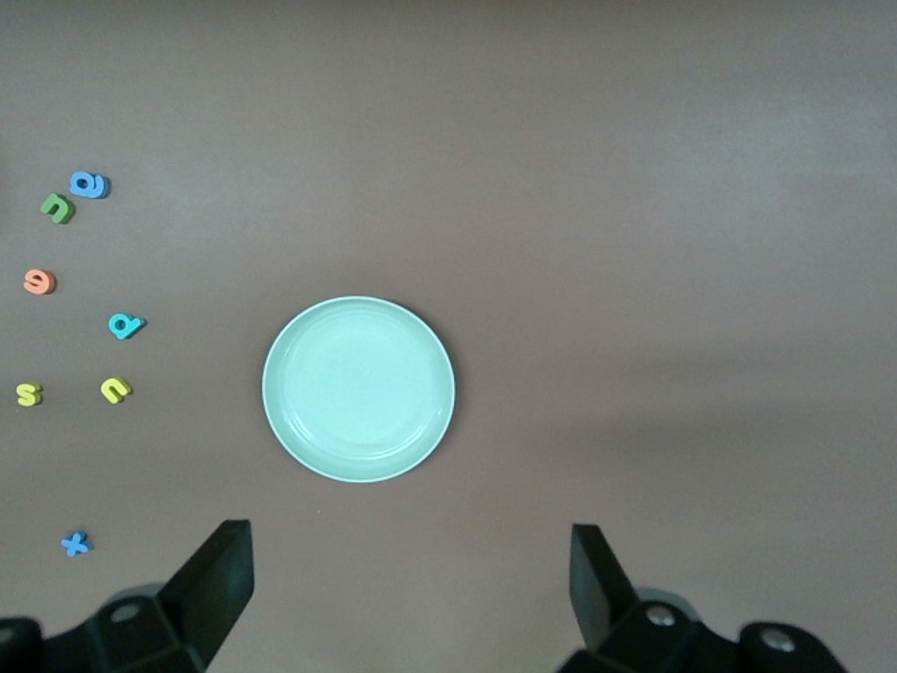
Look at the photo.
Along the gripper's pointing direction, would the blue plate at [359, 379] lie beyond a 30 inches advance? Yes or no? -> No
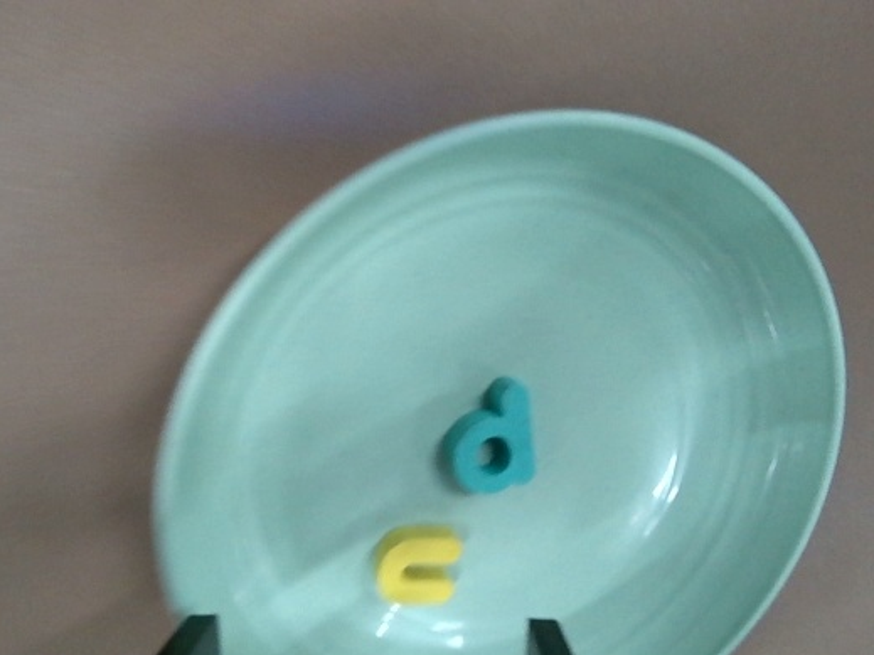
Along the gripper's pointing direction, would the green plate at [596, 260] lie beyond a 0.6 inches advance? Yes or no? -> Yes
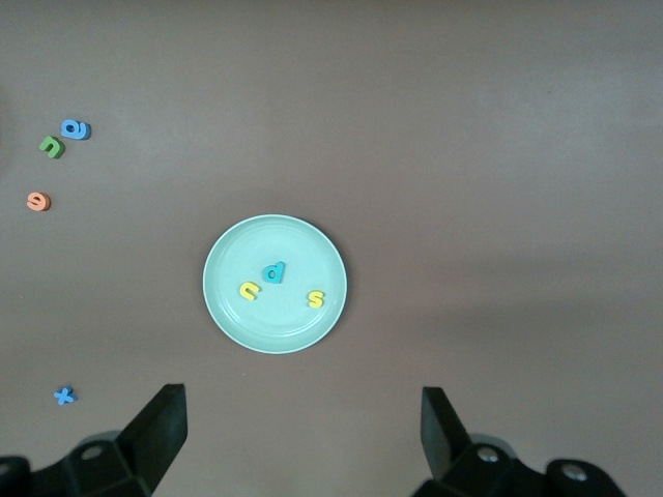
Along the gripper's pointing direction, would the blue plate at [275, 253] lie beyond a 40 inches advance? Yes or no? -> No
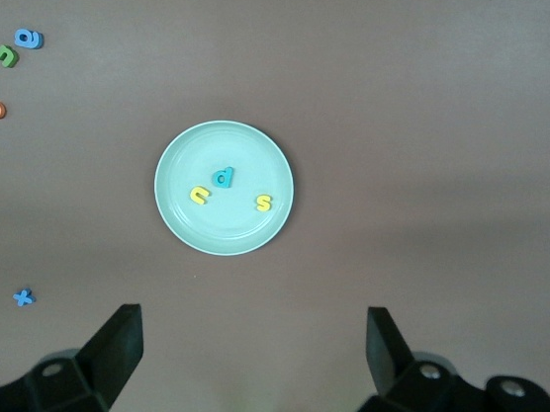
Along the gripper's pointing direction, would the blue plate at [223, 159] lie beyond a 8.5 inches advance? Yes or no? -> Yes
